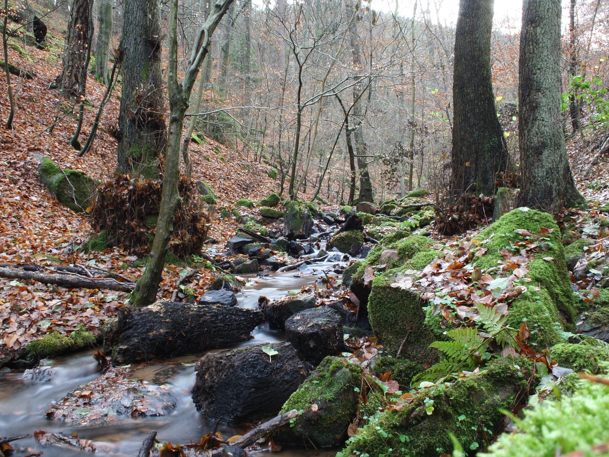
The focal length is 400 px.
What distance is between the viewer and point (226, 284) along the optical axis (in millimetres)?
7412

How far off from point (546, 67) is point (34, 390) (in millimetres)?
8587

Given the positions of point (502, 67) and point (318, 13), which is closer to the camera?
point (318, 13)

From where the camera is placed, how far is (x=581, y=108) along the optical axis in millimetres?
14768

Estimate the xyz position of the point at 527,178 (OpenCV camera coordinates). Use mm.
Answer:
(3750, -845, 6637)

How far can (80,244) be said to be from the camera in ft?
26.1

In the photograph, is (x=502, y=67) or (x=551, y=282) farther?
(x=502, y=67)

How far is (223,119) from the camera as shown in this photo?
25268 millimetres

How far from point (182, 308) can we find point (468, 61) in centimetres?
805

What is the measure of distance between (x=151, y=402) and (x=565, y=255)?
5.44 metres

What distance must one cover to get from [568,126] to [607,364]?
17.8 metres

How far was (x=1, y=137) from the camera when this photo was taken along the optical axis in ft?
39.8

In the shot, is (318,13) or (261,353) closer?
(261,353)

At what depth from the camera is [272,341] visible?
221 inches

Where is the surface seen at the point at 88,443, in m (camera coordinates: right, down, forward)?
(-1.84, 1.84, 3.48)

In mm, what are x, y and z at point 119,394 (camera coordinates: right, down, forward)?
(-1895, 1700, 4161)

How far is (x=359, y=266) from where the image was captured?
6673mm

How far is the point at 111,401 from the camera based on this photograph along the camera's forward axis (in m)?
4.07

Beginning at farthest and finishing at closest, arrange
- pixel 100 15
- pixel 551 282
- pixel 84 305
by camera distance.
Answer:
pixel 100 15, pixel 84 305, pixel 551 282

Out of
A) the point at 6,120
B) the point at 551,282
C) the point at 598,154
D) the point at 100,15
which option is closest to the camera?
the point at 551,282

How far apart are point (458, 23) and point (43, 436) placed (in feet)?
34.4

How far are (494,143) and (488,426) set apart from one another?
757cm

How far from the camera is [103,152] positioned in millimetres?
14682
